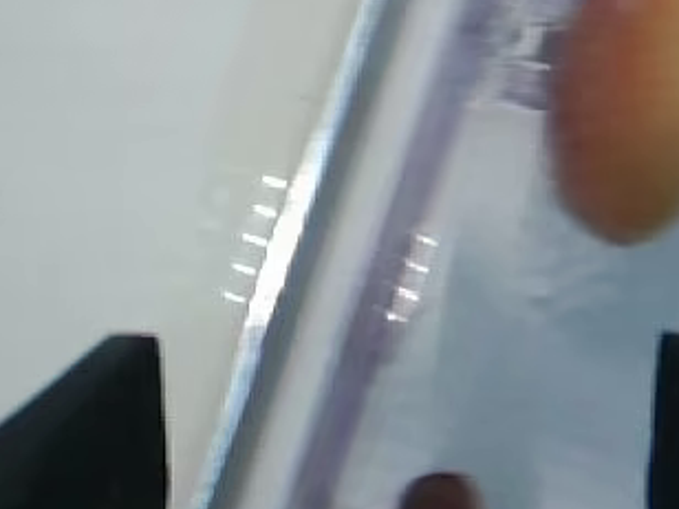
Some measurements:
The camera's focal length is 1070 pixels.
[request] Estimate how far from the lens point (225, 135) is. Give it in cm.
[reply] 27.0 centimeters.
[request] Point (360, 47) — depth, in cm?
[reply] 26.1 centimeters.
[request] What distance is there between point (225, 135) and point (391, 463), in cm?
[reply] 9.1 centimeters.
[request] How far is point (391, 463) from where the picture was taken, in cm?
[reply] 27.0 centimeters.
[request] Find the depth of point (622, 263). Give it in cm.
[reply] 26.5 centimeters.
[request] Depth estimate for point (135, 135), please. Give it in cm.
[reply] 27.1 centimeters.
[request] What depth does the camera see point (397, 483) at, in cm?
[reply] 27.1 centimeters.
